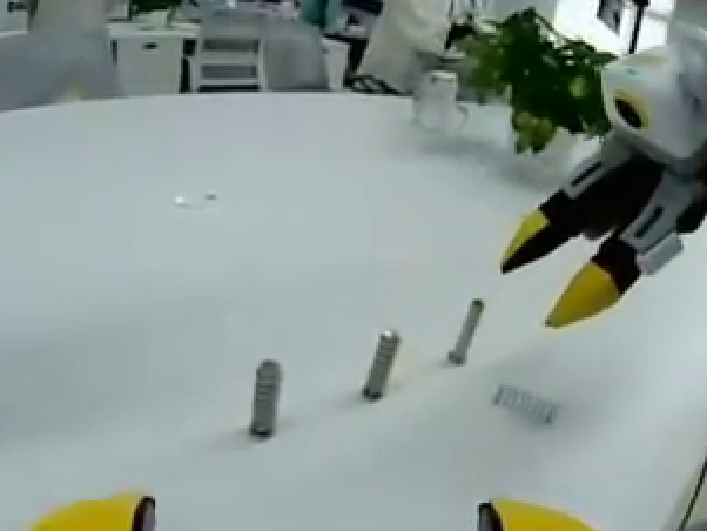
Prompt: From this vantage point, how far off is the spot at (656, 348) in inches? Number only.
Response: 19.2

Prompt: From this vantage point, how far off is the spot at (315, 83) in inches? Number only.
Response: 104.3

Prompt: From this vantage point, how far off is the spot at (128, 320) in inches? Number only.
Response: 14.7

Prompt: From this vantage point, how far off is the spot at (522, 95) in inches? Number only.
Response: 33.3

Prompt: From this vantage point, how far off is the spot at (431, 92) in inches? Number only.
Response: 42.9

Prompt: From this vantage point, how far off is the spot at (170, 384) in inches? Number only.
Response: 12.8

Prompt: Distance, the spot at (431, 92) to the spot at (128, 320) in inches? Number only.
Response: 36.1

